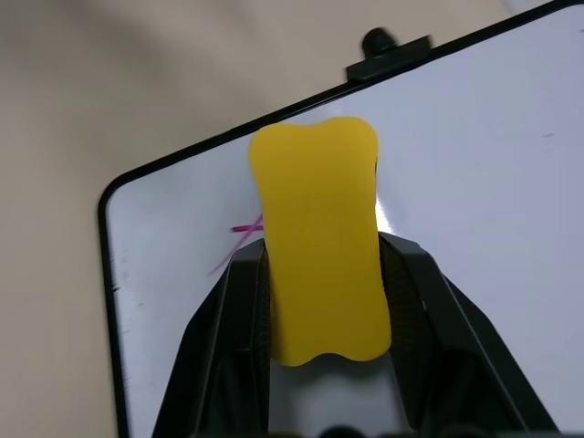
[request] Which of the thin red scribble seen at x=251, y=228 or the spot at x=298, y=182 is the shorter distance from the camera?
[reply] the spot at x=298, y=182
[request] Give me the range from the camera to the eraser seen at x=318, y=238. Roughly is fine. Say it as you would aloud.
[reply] nine centimetres
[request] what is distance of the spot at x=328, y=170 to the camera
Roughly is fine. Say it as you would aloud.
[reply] nine centimetres
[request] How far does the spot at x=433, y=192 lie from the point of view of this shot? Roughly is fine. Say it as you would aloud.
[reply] eleven centimetres
